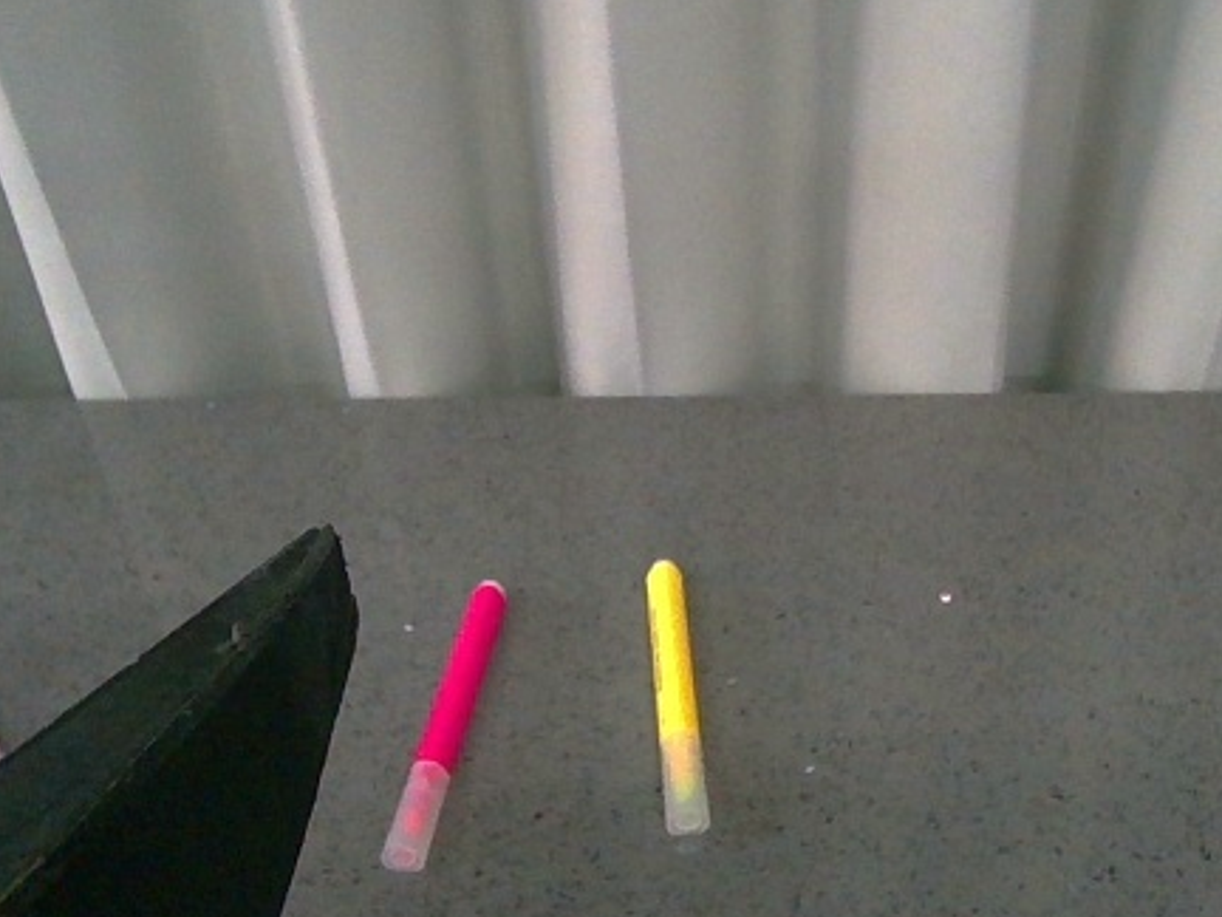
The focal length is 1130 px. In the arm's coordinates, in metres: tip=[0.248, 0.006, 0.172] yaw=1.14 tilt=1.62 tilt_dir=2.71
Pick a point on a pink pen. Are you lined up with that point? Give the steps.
Pink pen: at (451, 717)
Spot straight below the gripper: below the picture
Gap right in the picture ≈ -0.115 m
Gap up in the picture ≈ 0.239 m
Picture right, in the arm's axes = (cos(yaw), sin(yaw)) = (cos(1.14), sin(1.14)) = (0.418, 0.909)
Picture up, in the arm's axes = (-sin(yaw), cos(yaw)) = (-0.909, 0.418)
Move = gap right · picture right + gap up · picture up = -0.115 · (0.418, 0.909) + 0.239 · (-0.909, 0.418) = (-0.265, -0.005) m
New position = tip + move = (0.248, 0.006) + (-0.265, -0.005) = (-0.017, 0.001) m
Distance to move = √((-0.265)² + (-0.005)²) = 0.265 m
Lined up (within 0.02 m)? 0.265 ≥ 0.02, so no
